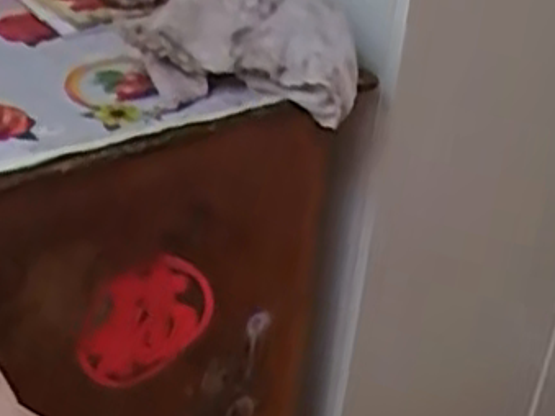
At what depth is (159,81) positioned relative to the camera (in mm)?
793

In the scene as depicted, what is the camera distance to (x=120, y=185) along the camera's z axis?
720 millimetres

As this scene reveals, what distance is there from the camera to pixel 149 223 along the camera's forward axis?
777mm

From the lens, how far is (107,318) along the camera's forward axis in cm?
83.1

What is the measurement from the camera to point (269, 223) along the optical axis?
0.87m

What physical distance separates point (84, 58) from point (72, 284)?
0.629 feet

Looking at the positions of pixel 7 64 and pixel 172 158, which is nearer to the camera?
pixel 172 158

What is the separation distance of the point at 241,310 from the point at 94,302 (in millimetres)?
158

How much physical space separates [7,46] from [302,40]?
254 millimetres

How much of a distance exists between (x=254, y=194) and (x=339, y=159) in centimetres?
8.7

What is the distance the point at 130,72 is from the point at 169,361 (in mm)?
262

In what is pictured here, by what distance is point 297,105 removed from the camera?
2.645ft

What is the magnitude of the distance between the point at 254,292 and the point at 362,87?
0.693 feet

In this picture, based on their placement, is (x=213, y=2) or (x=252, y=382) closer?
(x=213, y=2)

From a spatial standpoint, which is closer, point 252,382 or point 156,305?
point 156,305

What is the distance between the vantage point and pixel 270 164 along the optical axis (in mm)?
822

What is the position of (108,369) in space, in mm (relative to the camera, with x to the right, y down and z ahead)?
(-145, 138, 866)

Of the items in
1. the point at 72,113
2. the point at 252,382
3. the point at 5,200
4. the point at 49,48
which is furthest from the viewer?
the point at 252,382

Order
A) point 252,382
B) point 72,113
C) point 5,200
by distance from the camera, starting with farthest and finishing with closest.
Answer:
1. point 252,382
2. point 72,113
3. point 5,200

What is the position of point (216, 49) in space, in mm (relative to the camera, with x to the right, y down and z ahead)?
(-47, -124, 792)

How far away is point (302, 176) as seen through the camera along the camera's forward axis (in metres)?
0.86

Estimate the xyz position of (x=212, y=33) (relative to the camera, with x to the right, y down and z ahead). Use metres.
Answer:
(-0.052, -0.137, 0.796)

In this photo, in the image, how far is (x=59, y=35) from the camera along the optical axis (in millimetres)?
861
